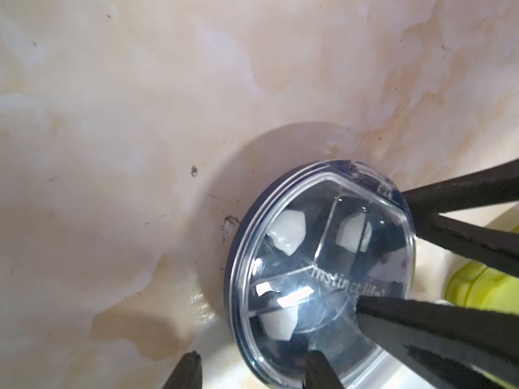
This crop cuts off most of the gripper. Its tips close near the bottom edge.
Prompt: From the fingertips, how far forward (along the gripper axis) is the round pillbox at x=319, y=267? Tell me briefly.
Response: About 0.023 meters along the axis.

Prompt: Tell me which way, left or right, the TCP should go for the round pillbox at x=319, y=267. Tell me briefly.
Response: It's right for the round pillbox at x=319, y=267.

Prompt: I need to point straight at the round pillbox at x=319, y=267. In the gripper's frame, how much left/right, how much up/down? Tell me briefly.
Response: The gripper should go 0.025 meters right and 0.021 meters up.

